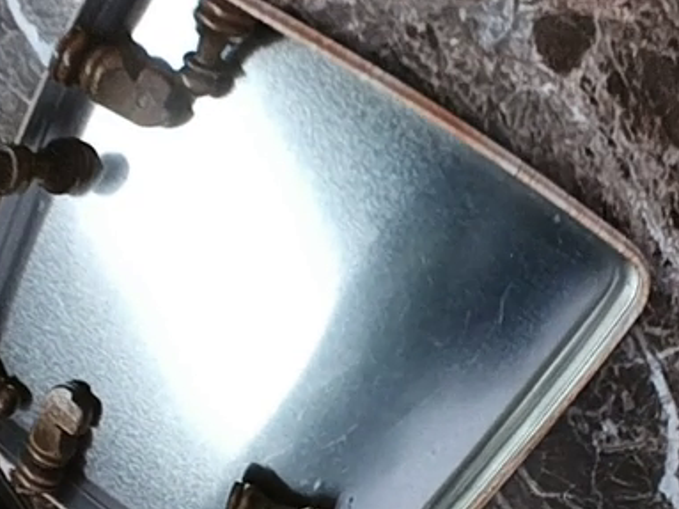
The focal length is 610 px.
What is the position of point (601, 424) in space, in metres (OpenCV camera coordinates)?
(0.074, 0.047, 0.155)

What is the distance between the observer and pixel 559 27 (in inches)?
5.52

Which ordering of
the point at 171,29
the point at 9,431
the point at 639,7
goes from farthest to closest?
the point at 9,431 > the point at 171,29 > the point at 639,7

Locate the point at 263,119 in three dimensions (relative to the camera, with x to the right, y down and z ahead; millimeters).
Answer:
(-20, -36, 158)

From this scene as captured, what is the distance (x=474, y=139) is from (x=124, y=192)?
100mm

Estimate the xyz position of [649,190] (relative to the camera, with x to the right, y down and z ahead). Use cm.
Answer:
(7.9, -1.8, 14.2)

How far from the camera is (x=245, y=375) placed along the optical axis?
172mm

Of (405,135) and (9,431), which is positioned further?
(9,431)

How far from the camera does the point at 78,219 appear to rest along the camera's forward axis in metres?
0.17

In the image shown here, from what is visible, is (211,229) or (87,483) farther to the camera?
(87,483)

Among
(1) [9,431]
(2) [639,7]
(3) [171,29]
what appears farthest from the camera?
(1) [9,431]

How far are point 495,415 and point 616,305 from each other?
45 millimetres

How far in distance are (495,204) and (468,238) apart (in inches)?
0.43

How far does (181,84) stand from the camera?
0.15m

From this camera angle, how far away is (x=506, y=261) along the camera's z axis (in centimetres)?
15.2

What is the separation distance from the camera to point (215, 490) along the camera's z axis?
0.597 ft

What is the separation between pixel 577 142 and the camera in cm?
14.4

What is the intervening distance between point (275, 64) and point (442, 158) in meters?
0.05

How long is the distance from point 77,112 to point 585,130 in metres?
0.14

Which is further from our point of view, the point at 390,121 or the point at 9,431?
the point at 9,431

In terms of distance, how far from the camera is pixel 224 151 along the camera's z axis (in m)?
0.16

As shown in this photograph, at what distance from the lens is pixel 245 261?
0.17m

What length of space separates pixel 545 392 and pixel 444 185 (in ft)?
0.20
